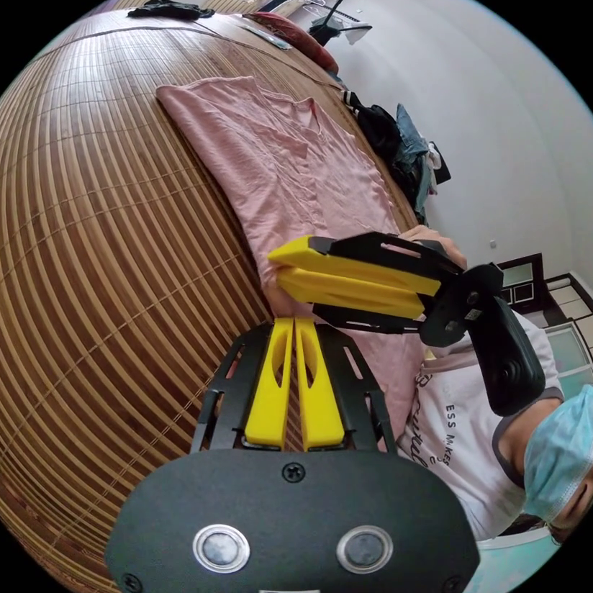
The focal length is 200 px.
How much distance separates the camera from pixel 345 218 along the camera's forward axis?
15.02 inches

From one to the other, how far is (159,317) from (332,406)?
5.23 inches

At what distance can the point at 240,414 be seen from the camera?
6.3 cm

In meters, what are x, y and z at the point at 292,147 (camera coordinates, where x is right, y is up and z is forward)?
(-0.005, 0.257, 0.301)

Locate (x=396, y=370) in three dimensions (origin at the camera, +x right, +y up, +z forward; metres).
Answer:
(0.252, -0.179, 0.447)

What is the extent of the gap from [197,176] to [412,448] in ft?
2.347

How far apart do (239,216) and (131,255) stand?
11.3 cm

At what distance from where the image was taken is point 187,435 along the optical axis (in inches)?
4.57

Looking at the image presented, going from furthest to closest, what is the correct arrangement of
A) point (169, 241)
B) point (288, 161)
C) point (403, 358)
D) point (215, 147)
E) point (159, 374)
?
1. point (403, 358)
2. point (288, 161)
3. point (215, 147)
4. point (169, 241)
5. point (159, 374)

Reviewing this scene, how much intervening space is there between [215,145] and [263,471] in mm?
275

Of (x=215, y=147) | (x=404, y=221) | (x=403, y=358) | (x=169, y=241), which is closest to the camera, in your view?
(x=169, y=241)

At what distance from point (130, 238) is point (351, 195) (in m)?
0.461

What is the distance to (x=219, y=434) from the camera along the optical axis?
55 mm

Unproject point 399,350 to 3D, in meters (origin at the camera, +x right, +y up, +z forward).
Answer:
(0.270, -0.133, 0.476)

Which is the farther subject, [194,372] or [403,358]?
[403,358]

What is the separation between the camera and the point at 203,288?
162 millimetres

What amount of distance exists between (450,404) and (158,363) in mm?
588

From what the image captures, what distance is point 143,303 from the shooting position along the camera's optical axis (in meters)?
0.122

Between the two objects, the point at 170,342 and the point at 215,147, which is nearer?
the point at 170,342

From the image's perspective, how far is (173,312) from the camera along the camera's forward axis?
0.137m

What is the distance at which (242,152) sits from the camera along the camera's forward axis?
8.18 inches

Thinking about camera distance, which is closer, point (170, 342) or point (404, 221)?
point (170, 342)

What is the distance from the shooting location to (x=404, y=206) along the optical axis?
904mm
